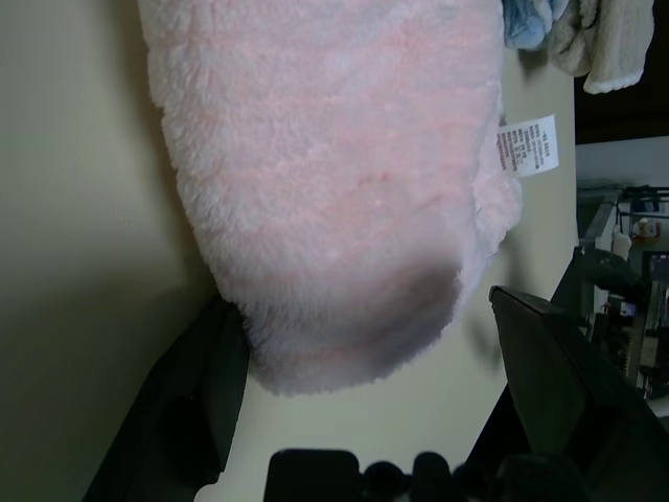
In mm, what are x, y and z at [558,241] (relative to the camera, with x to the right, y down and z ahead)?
(279, -19, 509)

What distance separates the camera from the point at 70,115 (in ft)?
0.273

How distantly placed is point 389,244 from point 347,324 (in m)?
0.026

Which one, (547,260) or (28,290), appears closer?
(28,290)

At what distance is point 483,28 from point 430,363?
0.567 ft

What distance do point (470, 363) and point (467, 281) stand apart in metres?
0.173

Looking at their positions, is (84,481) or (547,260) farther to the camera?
(547,260)

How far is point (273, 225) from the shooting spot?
101 millimetres

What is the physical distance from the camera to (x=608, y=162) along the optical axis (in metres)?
1.666

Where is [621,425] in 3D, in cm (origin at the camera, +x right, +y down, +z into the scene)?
(4.8, 2.8, 6.8)

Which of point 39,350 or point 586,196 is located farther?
point 586,196

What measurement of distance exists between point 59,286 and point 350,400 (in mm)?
125

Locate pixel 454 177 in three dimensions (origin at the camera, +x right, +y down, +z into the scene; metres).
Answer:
(0.039, -0.026, 0.135)

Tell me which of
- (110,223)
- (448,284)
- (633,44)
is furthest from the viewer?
(633,44)

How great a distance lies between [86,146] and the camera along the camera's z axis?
0.086 m

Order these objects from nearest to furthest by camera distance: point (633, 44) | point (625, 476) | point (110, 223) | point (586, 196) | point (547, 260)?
point (625, 476) < point (110, 223) < point (633, 44) < point (547, 260) < point (586, 196)

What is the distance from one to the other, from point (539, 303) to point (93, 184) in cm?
10.8

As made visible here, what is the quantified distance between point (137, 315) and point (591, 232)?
1441 mm

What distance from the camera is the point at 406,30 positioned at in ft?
0.371

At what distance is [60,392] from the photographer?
0.088 m

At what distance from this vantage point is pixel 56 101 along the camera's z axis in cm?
8.1

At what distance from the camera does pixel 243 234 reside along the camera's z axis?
99mm

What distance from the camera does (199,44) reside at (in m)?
0.087
